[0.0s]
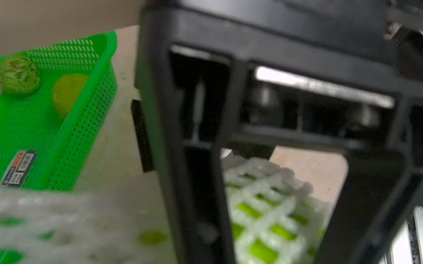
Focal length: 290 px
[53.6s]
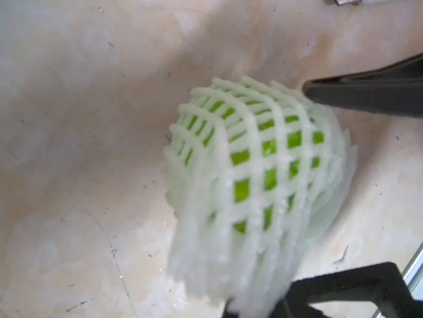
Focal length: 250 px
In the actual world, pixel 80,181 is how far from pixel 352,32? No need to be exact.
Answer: 0.18 meters
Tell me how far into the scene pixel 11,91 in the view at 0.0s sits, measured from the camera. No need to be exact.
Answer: 0.51 meters
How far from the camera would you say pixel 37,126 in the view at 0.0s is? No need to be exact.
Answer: 0.50 meters
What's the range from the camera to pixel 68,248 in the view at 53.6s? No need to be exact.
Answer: 0.15 meters
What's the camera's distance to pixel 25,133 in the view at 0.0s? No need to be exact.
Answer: 0.49 meters
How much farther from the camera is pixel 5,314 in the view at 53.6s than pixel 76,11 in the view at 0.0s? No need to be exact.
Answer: 0.08 meters
